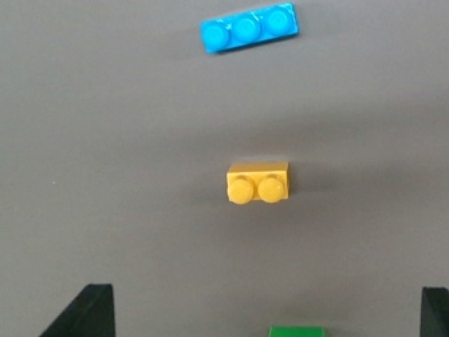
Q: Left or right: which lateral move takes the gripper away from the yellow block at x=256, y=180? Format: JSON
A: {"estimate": "right"}
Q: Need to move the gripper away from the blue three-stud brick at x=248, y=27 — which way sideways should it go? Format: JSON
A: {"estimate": "right"}
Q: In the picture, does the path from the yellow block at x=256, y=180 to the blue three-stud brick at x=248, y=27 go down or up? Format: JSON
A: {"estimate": "up"}
